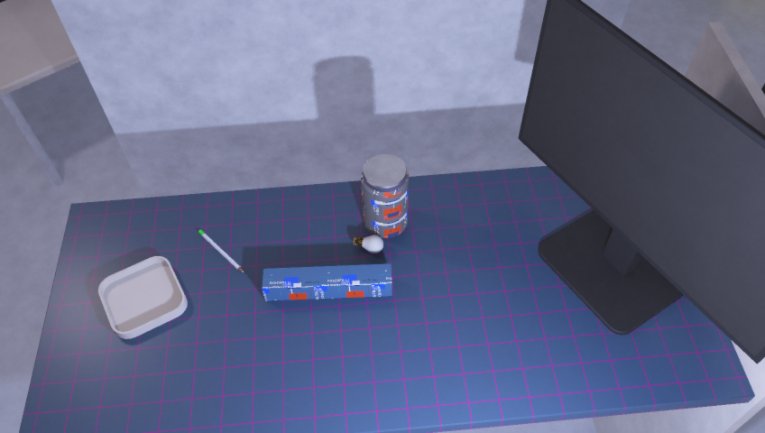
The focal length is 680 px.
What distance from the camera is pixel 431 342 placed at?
3.732 ft

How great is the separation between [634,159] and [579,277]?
0.865ft

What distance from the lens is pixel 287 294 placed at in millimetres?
1174

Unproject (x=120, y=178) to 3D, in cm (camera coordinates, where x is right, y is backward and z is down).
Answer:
(-92.6, -241.2, -13.5)

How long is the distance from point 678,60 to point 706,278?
200.1cm

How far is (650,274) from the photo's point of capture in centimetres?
119.7

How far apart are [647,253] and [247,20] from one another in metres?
0.90

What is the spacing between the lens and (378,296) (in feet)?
3.90

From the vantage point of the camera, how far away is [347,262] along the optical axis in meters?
1.24

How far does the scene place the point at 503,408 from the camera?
1069 mm

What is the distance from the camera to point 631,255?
1.15m

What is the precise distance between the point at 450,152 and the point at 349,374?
84.9 cm

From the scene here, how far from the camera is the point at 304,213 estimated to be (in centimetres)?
130.2

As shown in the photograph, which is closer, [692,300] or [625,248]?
[692,300]

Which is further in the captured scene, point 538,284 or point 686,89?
point 538,284

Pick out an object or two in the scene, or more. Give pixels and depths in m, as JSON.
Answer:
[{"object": "monitor", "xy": [647, 180], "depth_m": 1.016}, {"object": "bulb", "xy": [370, 244], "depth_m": 1.221}]

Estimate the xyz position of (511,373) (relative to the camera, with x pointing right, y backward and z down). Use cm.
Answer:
(20.9, -110.2, 25.4)

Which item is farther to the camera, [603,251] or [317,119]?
[317,119]
